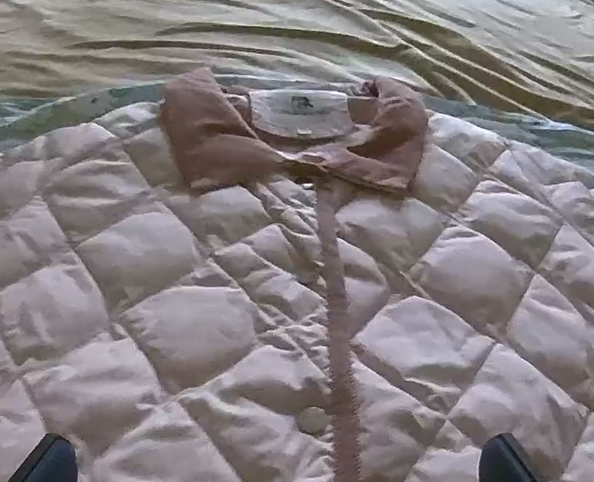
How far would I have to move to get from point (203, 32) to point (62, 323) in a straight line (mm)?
503 millimetres
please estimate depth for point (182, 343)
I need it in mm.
261 millimetres
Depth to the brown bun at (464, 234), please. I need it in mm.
I'd need a view that shows the brown bun, and this one doesn't.
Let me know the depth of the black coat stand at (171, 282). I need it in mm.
I don't see any black coat stand in this image.
